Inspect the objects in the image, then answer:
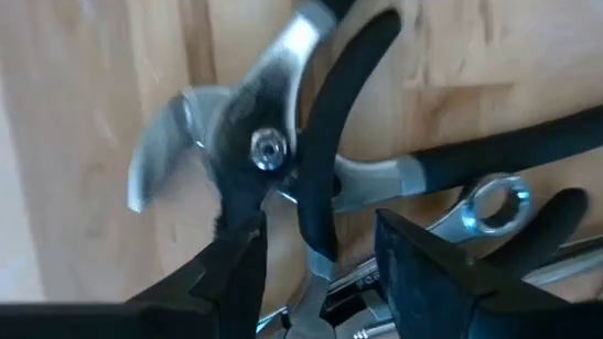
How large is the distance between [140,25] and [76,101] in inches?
1.28

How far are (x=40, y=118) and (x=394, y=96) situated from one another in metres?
0.117

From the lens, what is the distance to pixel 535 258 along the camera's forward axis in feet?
0.396

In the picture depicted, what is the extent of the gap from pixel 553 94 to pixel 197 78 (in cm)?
12.1

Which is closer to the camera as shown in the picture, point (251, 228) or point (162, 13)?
point (251, 228)

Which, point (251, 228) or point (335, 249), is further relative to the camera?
point (335, 249)

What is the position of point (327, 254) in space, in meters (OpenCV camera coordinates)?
(0.008, 0.026, 0.108)

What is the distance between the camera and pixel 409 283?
3.47 inches

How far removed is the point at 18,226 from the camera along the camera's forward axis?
0.119 m

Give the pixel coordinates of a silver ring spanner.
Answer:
[490, 205]

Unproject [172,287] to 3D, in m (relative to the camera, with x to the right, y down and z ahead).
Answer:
(-0.022, 0.020, 0.060)

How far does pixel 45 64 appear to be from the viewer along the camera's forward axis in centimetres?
11.0

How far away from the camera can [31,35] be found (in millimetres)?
108

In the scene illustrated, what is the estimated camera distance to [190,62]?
0.372 ft

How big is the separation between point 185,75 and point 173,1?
0.075 feet

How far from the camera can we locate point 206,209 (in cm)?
12.3

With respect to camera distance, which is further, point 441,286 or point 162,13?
point 162,13

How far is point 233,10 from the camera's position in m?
0.111
